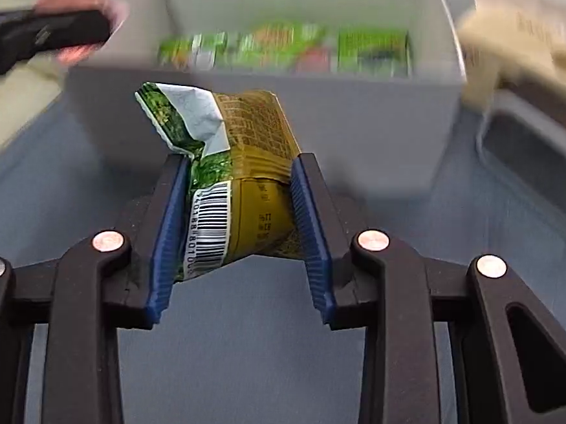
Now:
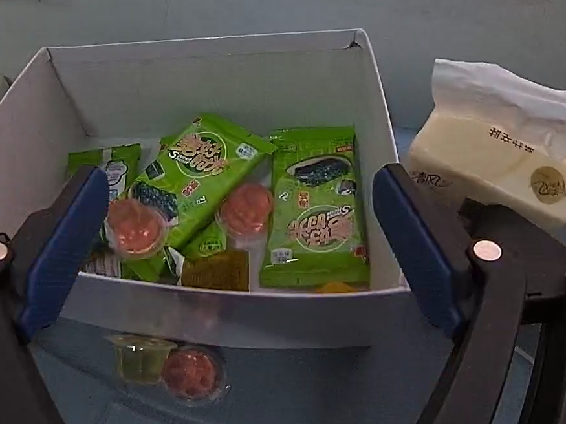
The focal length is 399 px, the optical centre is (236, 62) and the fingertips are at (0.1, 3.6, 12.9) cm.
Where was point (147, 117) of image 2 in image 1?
[230, 17]
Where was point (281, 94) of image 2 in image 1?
out of view
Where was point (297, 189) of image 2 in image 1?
[358, 68]
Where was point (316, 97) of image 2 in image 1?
[377, 0]
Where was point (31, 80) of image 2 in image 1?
out of view
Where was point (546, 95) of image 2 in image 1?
out of view
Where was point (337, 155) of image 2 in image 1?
[392, 48]
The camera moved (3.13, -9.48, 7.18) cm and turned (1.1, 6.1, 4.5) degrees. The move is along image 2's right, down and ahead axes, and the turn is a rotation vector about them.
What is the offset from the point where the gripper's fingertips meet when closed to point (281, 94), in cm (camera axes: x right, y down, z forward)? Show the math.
In image 1: out of view, so can't triangulate
Estimated depth ≈ 33.5 cm
Right of the camera = (x − centre x) × depth / focal length = (281 − 236) × 33.5 / 399 = 3.8 cm
Down from the camera = (y − centre y) × depth / focal length = (94 − 62) × 33.5 / 399 = 2.7 cm
Offset = (right, down, depth) − fingertips = (3.8, 2.7, 33.5) − (0.1, 3.6, 12.9) = (3.7, -0.9, 20.6) cm
Is that point where the fingertips would close? no
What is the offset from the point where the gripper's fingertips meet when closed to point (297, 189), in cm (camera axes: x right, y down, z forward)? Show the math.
In image 1: (358, 68)
Lens distortion: small
Without the rotation = (358, 68) rotated by (-1.1, -6.1, -4.5) degrees = (313, 68)
Shift in y = 68 − 189 = -121 px
Pixels from centre = 68 − 62 = 6 px
Depth = (focal length × move down − pixels from centre × move ahead) / shift = (399 × (-9.48) − 6 × 7.18) / (-121) = (-3782.52 − 43.08) / (-121) = -3825.6 / (-121) = 31.6 cm
Right of the camera ≈ 5.0 cm
Down from the camera ≈ 10.5 cm
Offset = (right, down, depth) − fingertips = (5.0, 10.5, 31.6) − (0.1, 3.6, 12.9) = (4.9, 6.9, 18.7) cm
Is that point where the fingertips would close? no
